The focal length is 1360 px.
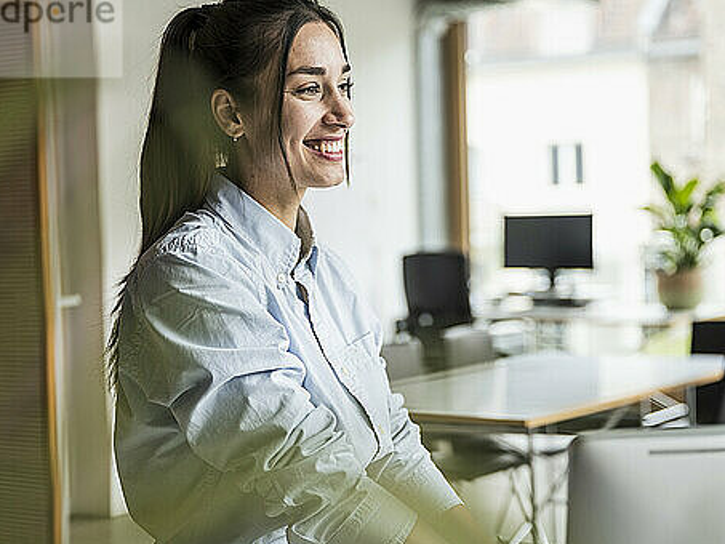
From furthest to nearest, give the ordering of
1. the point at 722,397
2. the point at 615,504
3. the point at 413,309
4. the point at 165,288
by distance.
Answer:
the point at 413,309
the point at 722,397
the point at 165,288
the point at 615,504

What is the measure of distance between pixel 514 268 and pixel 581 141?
807 mm

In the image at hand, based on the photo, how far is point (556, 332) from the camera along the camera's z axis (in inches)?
244

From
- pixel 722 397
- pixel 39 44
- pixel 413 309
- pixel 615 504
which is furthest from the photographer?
pixel 413 309

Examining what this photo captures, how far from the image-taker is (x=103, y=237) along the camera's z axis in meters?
2.67

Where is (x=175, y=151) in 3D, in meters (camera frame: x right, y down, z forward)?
(-0.16, -0.10, 1.13)

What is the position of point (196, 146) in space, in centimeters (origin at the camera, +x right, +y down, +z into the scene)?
(-15, -11, 119)

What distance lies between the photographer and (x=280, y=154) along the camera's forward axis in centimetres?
117

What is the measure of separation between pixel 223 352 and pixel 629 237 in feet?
18.0

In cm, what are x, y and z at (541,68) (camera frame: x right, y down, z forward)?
(90, -102, 678)

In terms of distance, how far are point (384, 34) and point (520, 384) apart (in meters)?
3.41

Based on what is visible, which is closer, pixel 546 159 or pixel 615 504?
pixel 615 504

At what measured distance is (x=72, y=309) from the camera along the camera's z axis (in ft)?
10.9

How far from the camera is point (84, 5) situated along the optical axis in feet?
9.45

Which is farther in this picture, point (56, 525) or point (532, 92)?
point (532, 92)

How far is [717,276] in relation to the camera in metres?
6.25

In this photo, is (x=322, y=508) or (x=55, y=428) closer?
(x=322, y=508)

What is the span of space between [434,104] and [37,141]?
14.2 ft

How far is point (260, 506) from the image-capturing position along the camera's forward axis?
1.12m

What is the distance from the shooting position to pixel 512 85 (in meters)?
6.83

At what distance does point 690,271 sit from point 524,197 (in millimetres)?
1152

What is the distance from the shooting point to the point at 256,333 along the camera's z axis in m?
1.08

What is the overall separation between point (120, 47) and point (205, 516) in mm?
1516
